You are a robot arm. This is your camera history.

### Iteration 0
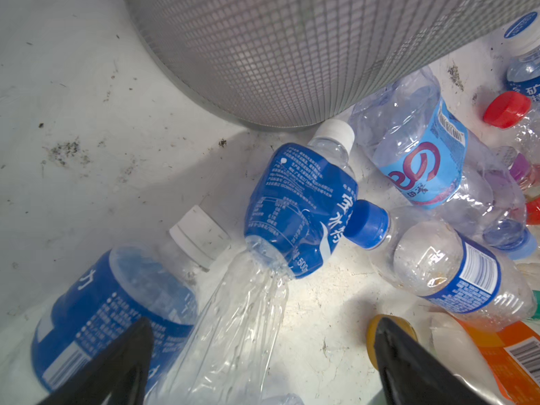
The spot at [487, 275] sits 17 cm from the camera.
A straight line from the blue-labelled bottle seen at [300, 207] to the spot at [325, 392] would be 16 cm long.
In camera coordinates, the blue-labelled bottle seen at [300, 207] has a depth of 13 cm.
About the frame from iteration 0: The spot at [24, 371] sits 14 cm from the camera.

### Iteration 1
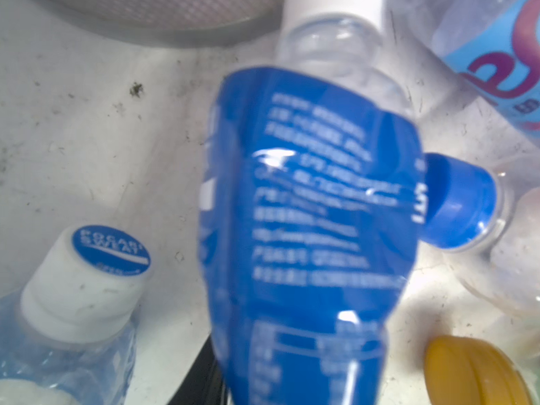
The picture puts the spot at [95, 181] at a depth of 10 cm.
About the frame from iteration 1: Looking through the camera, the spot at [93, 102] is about 10 cm away.

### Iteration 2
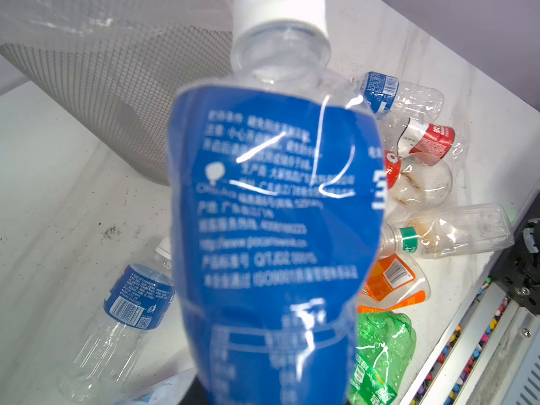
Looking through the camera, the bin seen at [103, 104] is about 19 cm away.
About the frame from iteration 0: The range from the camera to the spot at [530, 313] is 20 cm.
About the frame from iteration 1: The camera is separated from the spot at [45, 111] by 10 cm.
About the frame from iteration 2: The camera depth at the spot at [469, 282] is 34 cm.
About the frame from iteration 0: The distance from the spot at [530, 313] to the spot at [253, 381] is 24 cm.
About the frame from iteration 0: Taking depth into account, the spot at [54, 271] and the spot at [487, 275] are 29 cm apart.
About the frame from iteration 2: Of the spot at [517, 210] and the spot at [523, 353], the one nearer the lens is the spot at [523, 353].
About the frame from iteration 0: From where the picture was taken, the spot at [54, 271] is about 14 cm away.
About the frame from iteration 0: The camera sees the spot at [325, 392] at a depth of 19 cm.
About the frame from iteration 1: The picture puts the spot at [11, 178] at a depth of 10 cm.
